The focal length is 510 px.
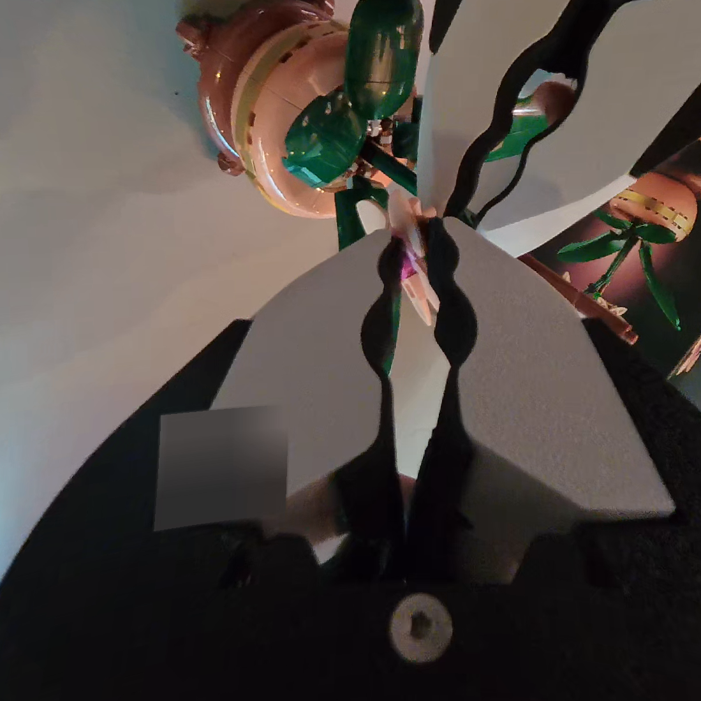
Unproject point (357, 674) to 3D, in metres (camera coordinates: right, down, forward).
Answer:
(0.002, 0.028, 0.052)

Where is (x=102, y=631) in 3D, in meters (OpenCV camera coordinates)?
(-0.024, 0.027, 0.062)

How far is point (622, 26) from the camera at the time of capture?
0.336ft

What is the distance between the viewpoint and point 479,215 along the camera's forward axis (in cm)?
13.5

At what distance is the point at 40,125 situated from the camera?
0.211m

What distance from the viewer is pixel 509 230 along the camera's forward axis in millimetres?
134

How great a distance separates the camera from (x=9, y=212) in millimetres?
229

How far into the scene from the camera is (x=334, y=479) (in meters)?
0.071

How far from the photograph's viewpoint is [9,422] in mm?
302

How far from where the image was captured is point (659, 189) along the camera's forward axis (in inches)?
13.31

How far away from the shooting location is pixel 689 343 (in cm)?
33.4

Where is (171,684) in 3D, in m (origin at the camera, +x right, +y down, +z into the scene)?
(-0.015, 0.028, 0.054)
